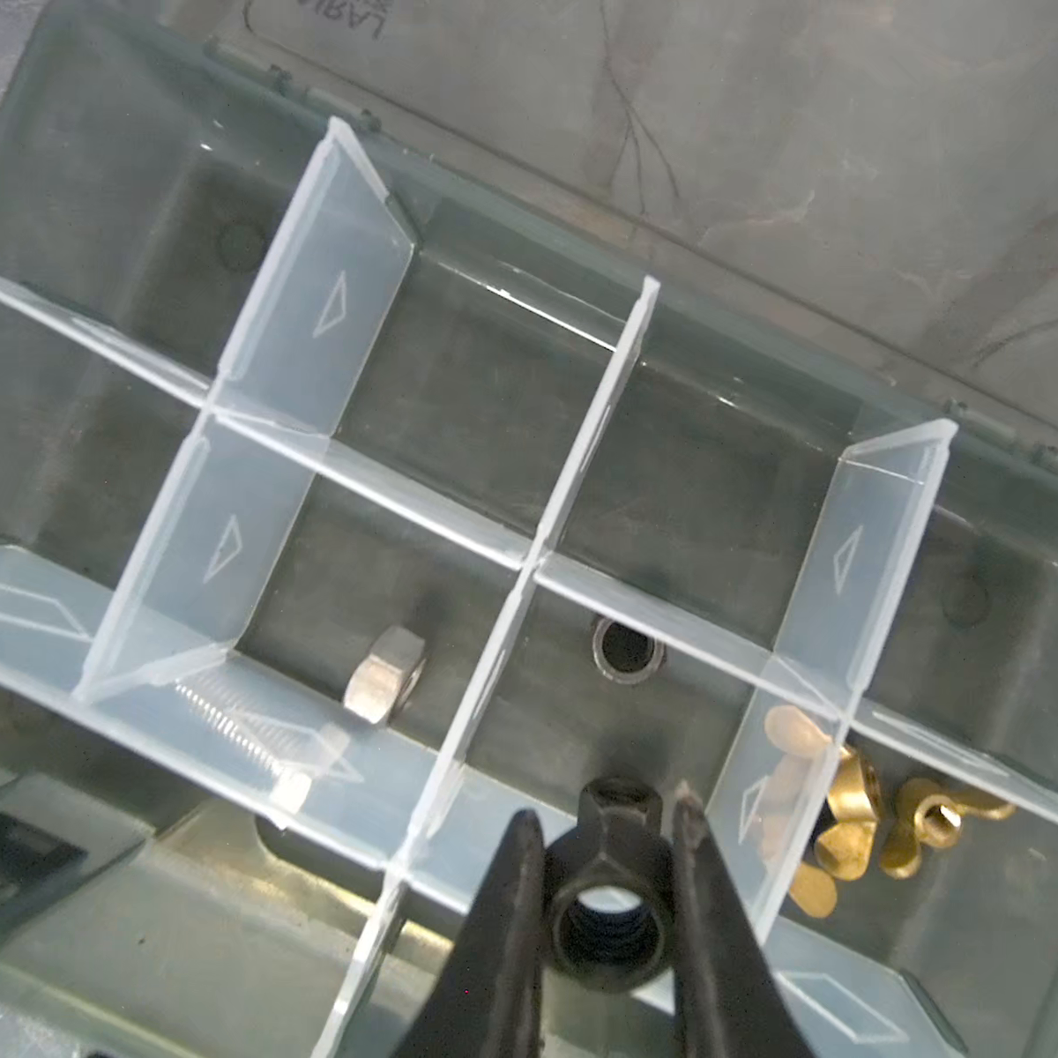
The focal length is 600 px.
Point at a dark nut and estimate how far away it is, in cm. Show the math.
Pixel: (625, 653)
Opposite edges: (591, 640), (656, 670)
Size in pixels = √((656 − 591)² + (670 − 640)²) = 72 px
Physical size ≈ 2.0 cm
Depth = focal length × physical size / size in pixels = 600 × 2.0 / 72 = 16.7 cm
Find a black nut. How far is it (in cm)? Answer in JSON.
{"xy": [601, 966], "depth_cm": 8.9}
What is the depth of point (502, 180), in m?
0.181
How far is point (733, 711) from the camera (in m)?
0.177
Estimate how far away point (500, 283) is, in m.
0.179
